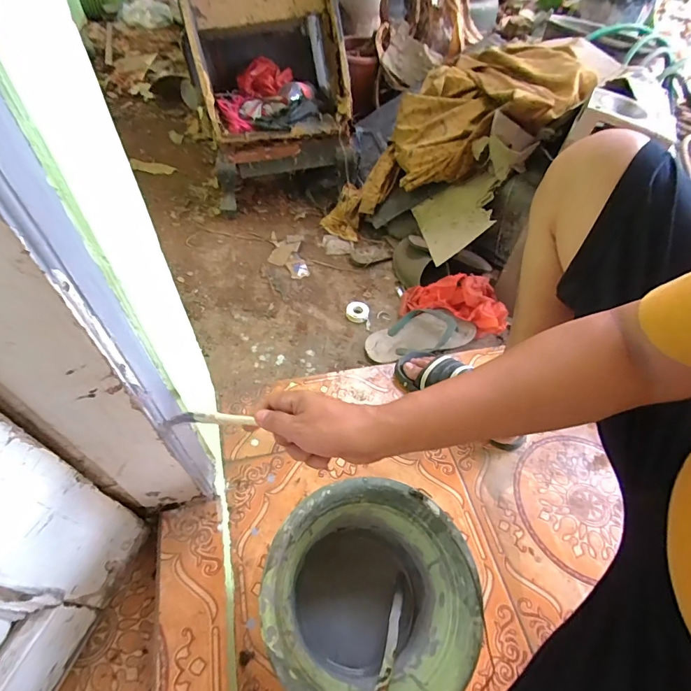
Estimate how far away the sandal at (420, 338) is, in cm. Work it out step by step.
Endpoints: (364, 349), (474, 325)
Physical span: about 24.8 cm
Span in pixels = sqrt((474 - 364)^2 + (349 - 325)^2) = 113 px
Focal length: about 400 px
Depth = focal length * physical span / span in pixels = 400 * 24.8 / 113 = 87.8 cm
